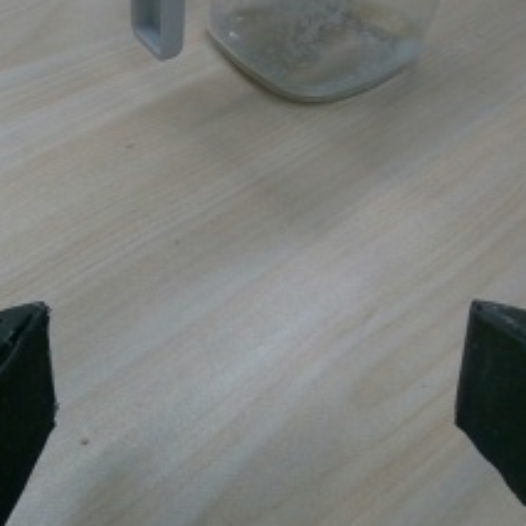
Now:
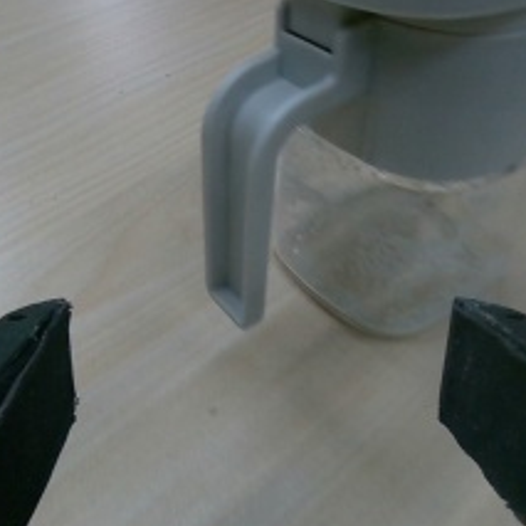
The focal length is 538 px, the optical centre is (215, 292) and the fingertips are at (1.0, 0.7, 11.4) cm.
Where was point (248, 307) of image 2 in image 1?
[165, 40]
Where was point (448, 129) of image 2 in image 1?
out of view
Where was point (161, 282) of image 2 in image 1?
[94, 48]
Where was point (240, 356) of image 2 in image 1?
[162, 108]
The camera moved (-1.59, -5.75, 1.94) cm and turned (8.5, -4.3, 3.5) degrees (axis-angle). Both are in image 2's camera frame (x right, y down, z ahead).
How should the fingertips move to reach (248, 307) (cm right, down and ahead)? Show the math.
Match in image 1: (165, 40)
Lens distortion: small
Without the rotation = (165, 40) rotated by (-8.5, 4.3, -3.5) degrees = (195, 135)
Shift in y = 135 - 307 = -172 px
Pixels from centre = 135 - 292 = -157 px
Depth = (focal length * move down - pixels from centre * move ahead) / shift = (538 * (-5.75) - (-157) * 1.94) / (-172) = (-3093.5 - (-304.58)) / (-172) = -2788.92 / (-172) = 16.2 cm
Right of the camera = (x - centre x) * depth / focal length = (248 - 215) * 16.2 / 538 = 1.0 cm
Down from the camera = (y - centre y) * depth / focal length = (307 - 292) * 16.2 / 538 = 0.5 cm
From the fingertips = (right, down, depth) - fingertips = (1.0, 0.5, 16.2) - (1.0, 0.7, 11.4) = (0.0, -0.2, 4.8) cm
Would the fingertips close on that exact spot? no
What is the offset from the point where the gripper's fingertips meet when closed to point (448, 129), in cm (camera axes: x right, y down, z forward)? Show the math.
Match in image 1: out of view, so can't triangulate
Depth ≈ 12.9 cm
Right of the camera = (x - centre x) * depth / focal length = (448 - 215) * 12.9 / 538 = 5.6 cm
Down from the camera = (y - centre y) * depth / focal length = (129 - 292) * 12.9 / 538 = -3.9 cm
From the fingertips = (right, down, depth) - fingertips = (5.6, -3.9, 12.9) - (1.0, 0.7, 11.4) = (4.6, -4.6, 1.5) cm
Would the fingertips close on that exact spot? no
